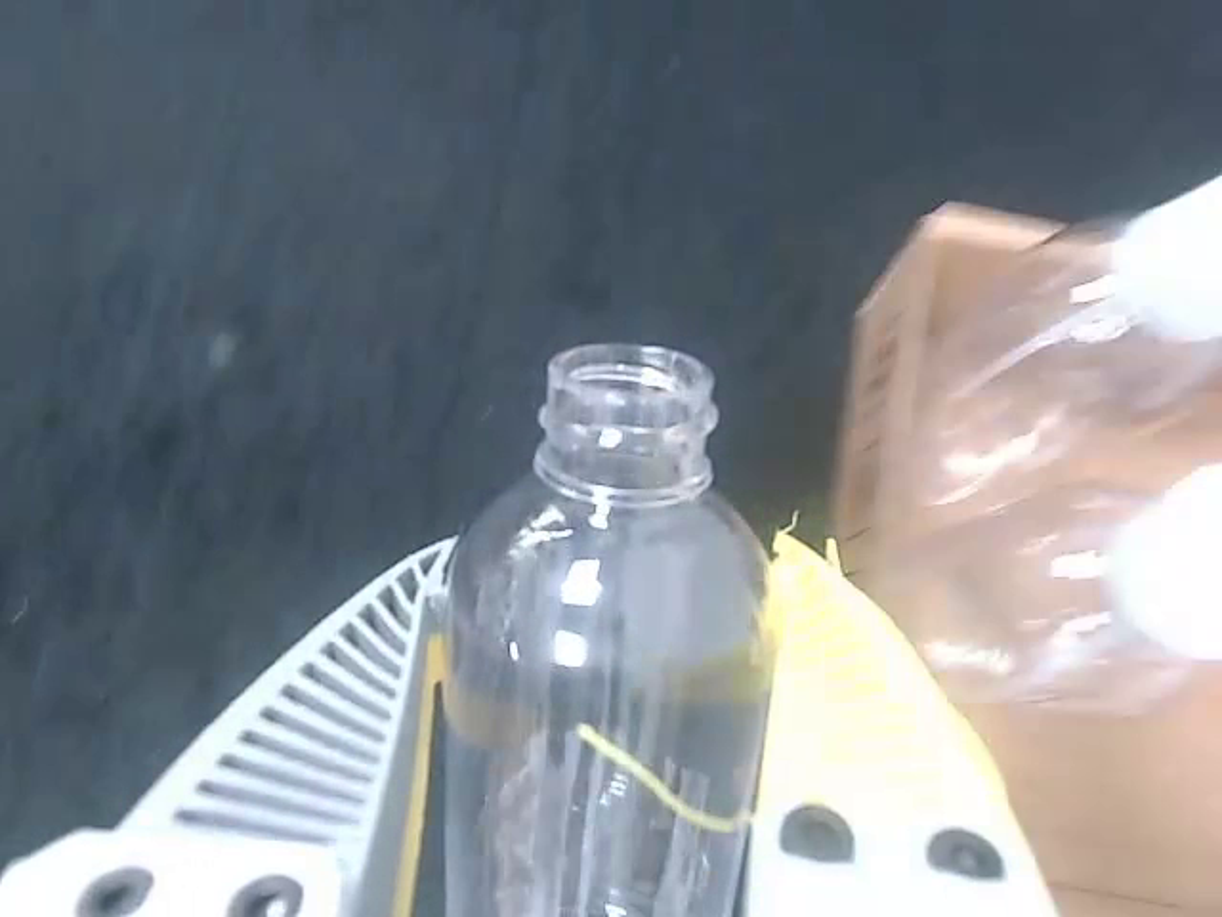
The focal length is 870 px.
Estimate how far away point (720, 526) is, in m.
0.113
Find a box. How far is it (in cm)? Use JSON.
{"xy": [1114, 793], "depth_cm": 21.8}
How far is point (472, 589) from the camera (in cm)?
11.1
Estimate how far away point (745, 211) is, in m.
0.261
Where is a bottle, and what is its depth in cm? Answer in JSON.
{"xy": [608, 648], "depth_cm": 10.2}
